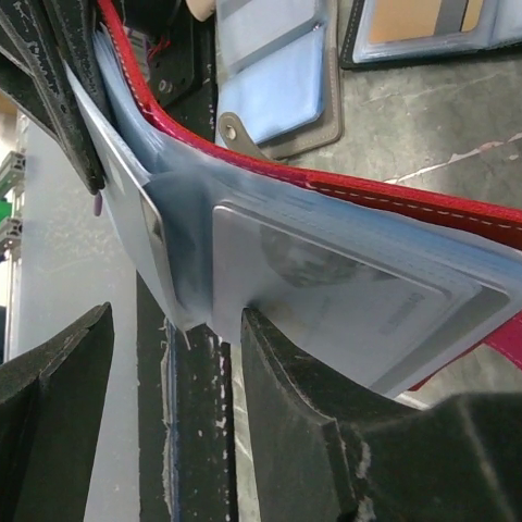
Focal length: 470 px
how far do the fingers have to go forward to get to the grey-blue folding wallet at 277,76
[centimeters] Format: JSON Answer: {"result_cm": 20.9}
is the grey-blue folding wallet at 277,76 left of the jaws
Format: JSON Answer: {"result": false}
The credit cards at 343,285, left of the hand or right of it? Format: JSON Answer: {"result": "right"}
